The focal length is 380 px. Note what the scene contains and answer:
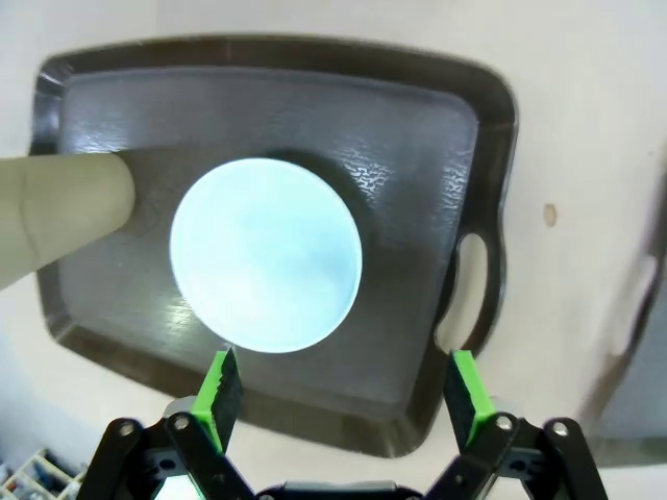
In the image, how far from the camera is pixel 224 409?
115mm

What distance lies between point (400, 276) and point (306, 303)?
0.240ft

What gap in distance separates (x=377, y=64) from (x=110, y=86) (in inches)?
8.49

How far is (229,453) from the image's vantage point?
348 millimetres

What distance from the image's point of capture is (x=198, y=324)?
297 mm

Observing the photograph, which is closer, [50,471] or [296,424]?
[296,424]

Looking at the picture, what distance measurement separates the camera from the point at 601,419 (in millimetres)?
252

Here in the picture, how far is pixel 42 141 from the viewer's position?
0.879 feet

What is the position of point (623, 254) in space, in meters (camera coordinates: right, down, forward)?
(0.210, -0.001, 0.219)

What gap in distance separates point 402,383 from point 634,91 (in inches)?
11.01

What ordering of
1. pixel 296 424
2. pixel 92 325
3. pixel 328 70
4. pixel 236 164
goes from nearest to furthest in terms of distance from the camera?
pixel 236 164 < pixel 328 70 < pixel 296 424 < pixel 92 325

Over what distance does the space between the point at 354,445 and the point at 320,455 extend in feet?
0.214

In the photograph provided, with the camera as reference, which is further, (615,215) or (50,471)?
(50,471)

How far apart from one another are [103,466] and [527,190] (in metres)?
0.257

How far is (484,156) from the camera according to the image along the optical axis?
0.704ft

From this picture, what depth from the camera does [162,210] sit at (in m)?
0.273

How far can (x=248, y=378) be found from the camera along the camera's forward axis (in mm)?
305

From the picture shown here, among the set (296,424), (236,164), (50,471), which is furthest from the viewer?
(50,471)

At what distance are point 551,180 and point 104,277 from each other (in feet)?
1.224

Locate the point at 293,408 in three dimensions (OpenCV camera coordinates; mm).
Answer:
(-35, 128, 299)

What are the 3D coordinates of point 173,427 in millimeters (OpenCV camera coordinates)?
(-46, 49, 93)

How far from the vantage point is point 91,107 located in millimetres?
259
